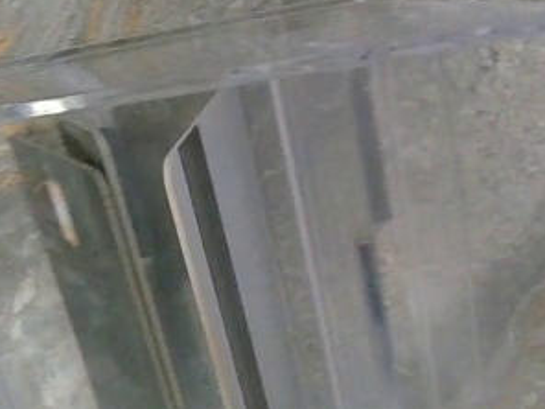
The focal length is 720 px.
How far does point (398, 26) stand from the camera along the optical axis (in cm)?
14.0

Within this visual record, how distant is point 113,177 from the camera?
151mm

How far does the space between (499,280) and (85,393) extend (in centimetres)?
9.7

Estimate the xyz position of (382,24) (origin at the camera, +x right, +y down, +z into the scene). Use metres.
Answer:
(0.022, -0.036, 0.140)

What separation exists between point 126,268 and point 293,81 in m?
0.053

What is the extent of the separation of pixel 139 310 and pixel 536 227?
9.0 cm

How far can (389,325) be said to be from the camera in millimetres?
164

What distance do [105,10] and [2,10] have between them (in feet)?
0.062

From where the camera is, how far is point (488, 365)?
0.555 feet

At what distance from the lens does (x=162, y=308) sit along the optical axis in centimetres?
16.1

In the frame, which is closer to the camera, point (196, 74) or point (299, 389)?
point (196, 74)

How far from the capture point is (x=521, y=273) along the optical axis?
16.2 cm

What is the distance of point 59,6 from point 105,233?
0.046 meters

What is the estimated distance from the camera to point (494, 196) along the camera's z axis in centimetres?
15.5

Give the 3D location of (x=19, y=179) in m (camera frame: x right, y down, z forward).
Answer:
(-0.050, -0.005, 0.151)

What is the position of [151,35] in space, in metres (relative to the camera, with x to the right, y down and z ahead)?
(-0.023, -0.033, 0.143)

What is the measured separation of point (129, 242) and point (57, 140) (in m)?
0.025

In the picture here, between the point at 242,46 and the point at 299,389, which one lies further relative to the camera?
the point at 299,389

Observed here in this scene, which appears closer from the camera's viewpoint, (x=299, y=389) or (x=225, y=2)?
(x=225, y=2)

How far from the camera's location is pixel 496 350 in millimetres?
168

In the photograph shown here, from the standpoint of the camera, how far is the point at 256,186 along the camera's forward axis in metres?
0.152
